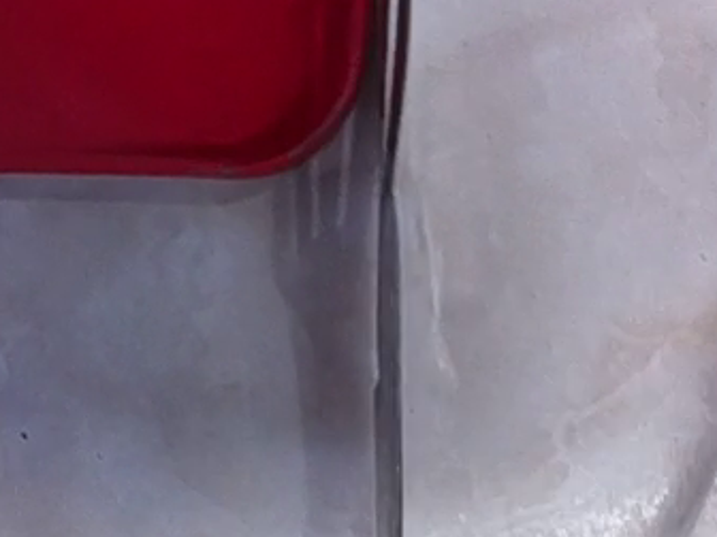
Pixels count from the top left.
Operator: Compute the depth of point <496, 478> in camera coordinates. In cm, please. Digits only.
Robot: 14.5
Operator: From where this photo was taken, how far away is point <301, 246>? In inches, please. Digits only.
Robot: 5.6
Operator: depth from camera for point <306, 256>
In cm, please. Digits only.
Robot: 14.4
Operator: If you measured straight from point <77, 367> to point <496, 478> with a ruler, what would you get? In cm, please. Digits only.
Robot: 8.9
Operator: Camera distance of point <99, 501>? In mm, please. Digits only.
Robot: 150
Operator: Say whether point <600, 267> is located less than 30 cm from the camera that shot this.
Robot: yes
